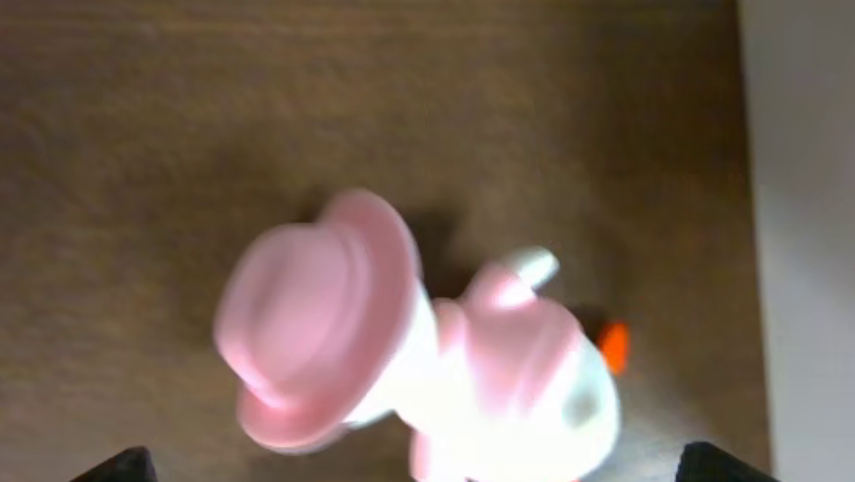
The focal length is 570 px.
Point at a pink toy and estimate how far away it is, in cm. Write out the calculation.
Position in the image: (482, 364)
Edges: (231, 277), (616, 434)
Apparent size = sqrt((616 - 231)^2 + (434 - 277)^2) = 416 px
True size: about 10.5 cm
Depth = focal length * true size / apparent size = 570 * 10.5 / 416 = 14.4 cm
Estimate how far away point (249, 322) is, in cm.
12.6
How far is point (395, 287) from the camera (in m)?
0.123
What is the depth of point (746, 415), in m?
0.198
